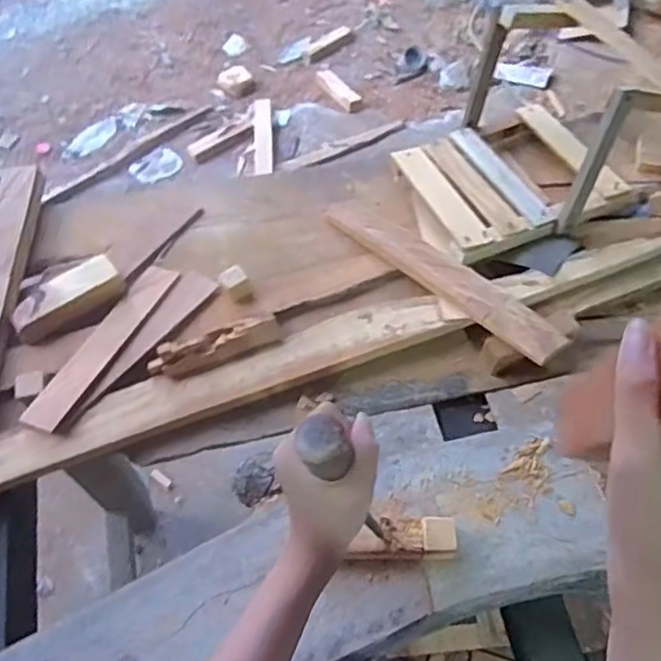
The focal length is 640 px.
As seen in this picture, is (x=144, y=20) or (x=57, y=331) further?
(x=144, y=20)

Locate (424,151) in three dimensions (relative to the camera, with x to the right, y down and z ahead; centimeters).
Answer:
(13.0, -24.3, 90.2)

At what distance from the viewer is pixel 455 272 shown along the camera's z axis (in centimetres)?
75.6

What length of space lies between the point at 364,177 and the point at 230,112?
1.241 m

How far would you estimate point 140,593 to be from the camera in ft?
1.846

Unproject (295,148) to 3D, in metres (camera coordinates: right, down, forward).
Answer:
(-0.102, -0.524, 1.922)

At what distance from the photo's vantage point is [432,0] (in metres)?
2.348

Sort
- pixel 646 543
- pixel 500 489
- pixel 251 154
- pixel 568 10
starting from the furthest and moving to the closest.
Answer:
pixel 251 154, pixel 568 10, pixel 500 489, pixel 646 543

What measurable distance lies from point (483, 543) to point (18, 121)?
6.791 feet

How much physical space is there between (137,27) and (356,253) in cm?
187.1

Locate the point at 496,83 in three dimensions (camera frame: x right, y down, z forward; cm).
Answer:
(52.5, -77.3, 209.4)

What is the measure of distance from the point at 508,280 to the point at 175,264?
431 millimetres

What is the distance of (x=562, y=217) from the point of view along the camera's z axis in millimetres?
816

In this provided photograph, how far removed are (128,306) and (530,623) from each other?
0.586 metres

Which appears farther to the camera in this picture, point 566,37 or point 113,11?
point 113,11

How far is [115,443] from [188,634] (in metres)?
0.239

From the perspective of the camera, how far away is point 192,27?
230.4 centimetres

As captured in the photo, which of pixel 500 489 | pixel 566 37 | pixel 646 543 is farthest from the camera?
pixel 566 37

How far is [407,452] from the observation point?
638mm

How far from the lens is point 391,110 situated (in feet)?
6.700

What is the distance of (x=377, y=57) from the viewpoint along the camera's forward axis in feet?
7.149

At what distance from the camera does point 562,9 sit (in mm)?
833

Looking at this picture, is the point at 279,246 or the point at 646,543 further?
the point at 279,246
